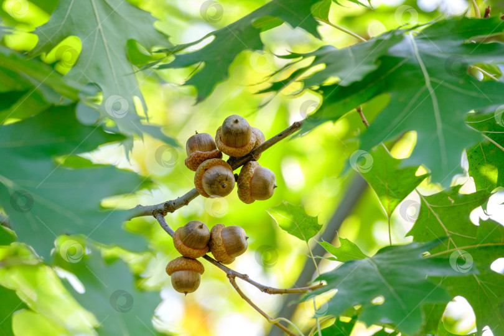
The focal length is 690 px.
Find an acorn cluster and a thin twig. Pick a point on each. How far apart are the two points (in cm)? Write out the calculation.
Acorn cluster: at (221, 170), depth: about 33.1 cm
Thin twig: at (234, 166), depth: about 34.5 cm
Gap in the image plane: about 0.6 cm
Depth gap = 34.5 - 33.1 = 1.4 cm
Distance = sqrt(gap in the image plane^2 + depth gap^2) = sqrt(0.6^2 + 1.4^2) = 1.5 cm
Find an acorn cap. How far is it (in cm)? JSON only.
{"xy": [220, 173], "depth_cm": 32.9}
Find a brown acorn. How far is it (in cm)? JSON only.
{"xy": [235, 136], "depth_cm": 32.9}
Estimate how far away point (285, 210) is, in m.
0.349
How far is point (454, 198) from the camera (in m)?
0.341
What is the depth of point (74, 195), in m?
0.271
